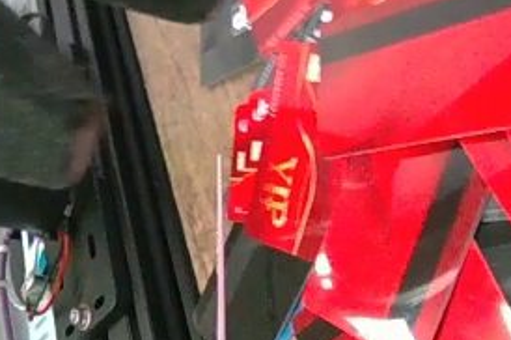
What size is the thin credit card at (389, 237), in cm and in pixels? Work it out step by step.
Physical span ≈ 6.8 cm
Endpoints: (352, 335), (422, 151)
Span in the image = √((422 − 352)² + (335 − 151)²) = 197 px
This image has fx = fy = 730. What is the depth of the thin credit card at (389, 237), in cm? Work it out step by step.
Distance = focal length × physical span / span in the image = 730 × 6.8 / 197 = 25.2 cm
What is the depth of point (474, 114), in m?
0.227
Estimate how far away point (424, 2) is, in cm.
25.2
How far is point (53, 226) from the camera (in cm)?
44.2
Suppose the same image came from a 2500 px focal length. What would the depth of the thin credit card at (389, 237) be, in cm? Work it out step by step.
Distance = focal length × physical span / span in the image = 2500 × 6.8 / 197 = 86.3 cm
